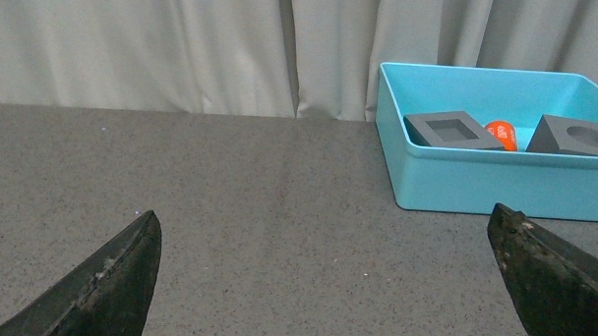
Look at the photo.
[INFO] the light-blue box at (480, 182) left/right of gripper: Right
[INFO] forward gap from the gripper tips along the gripper's axis to the light-blue box at (480, 182): 29.3 centimetres
